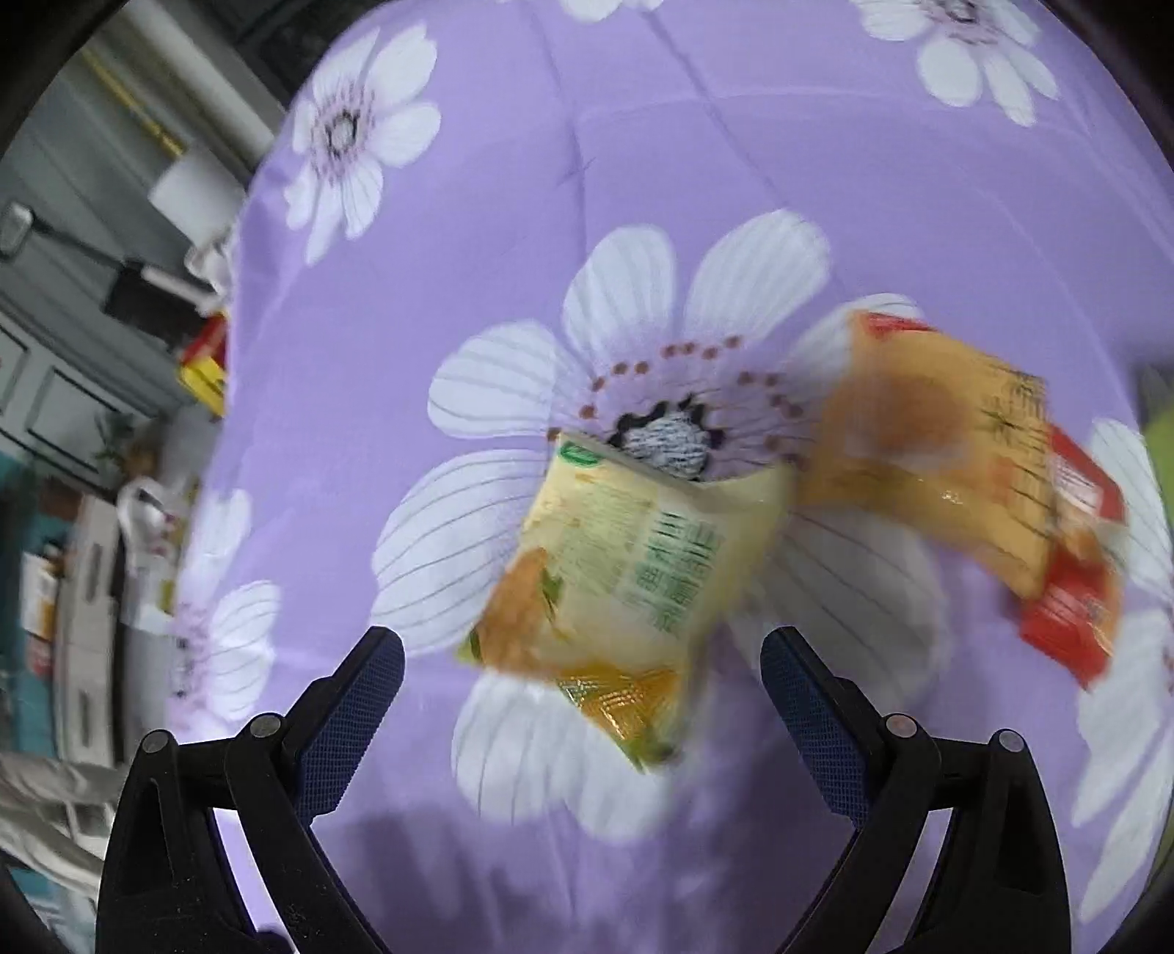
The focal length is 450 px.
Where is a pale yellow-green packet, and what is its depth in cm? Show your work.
Location: (624, 566)
Edges: (522, 526), (723, 621)
Apparent span = sqrt((723 - 522)^2 + (621 - 526)^2) = 222 px
True span: about 6.6 cm
Distance from the camera = focal length * true span / apparent span = 450 * 6.6 / 222 = 13.4 cm
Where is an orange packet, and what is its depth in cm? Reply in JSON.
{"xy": [940, 448], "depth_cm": 9.7}
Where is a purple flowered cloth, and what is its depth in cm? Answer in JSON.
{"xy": [661, 147], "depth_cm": 21.6}
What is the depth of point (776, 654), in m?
0.098
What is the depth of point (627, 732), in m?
0.112
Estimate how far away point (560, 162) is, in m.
0.239
